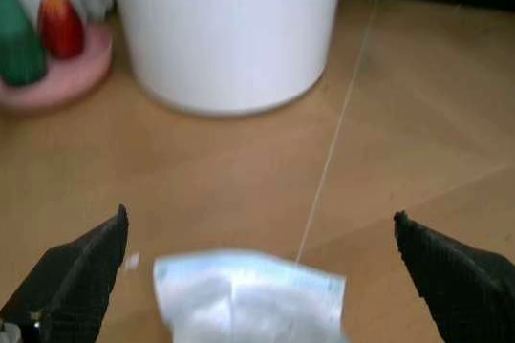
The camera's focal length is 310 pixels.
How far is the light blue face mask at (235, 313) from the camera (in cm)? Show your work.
True size ≈ 15.4 cm
Edge pixels: (162, 317), (341, 308)
Size in pixels = √((341 - 162)² + (317 - 308)²) = 179 px
Distance = focal length × true size / size in pixels = 310 × 15.4 / 179 = 26.7 cm
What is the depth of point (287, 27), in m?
0.40
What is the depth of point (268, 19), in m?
0.39
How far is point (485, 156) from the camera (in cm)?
38.6
